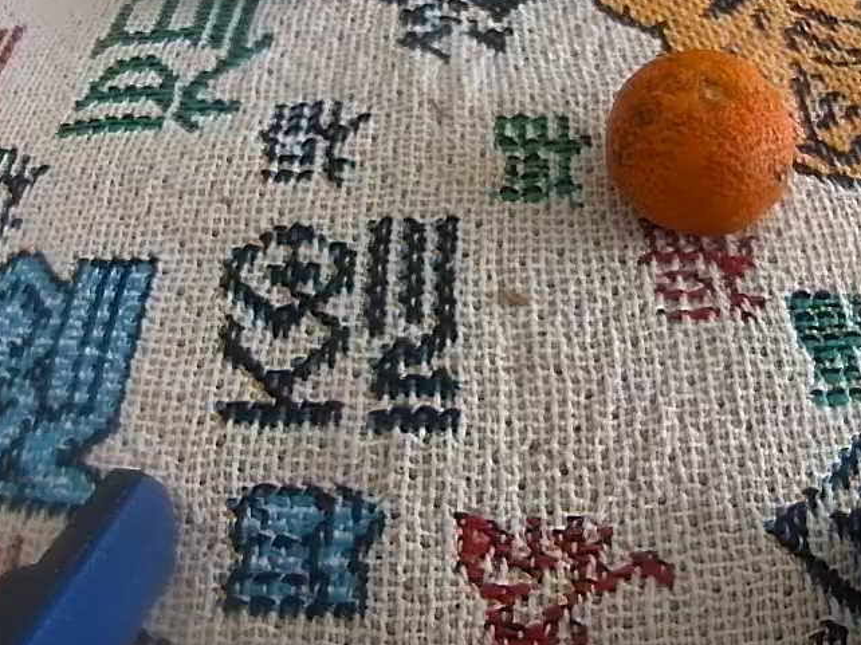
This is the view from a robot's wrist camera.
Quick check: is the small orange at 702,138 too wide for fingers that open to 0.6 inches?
yep
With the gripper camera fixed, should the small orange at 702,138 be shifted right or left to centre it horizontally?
left
